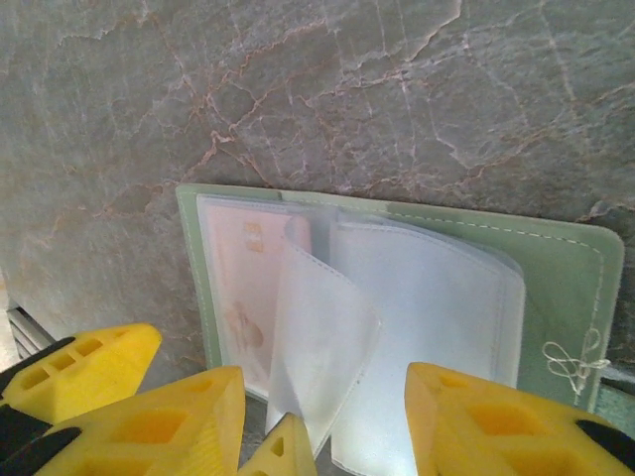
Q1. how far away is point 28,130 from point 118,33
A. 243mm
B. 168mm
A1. B

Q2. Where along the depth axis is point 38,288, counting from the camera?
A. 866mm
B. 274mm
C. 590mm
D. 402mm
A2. D

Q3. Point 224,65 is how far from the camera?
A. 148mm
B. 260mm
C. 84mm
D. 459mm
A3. A

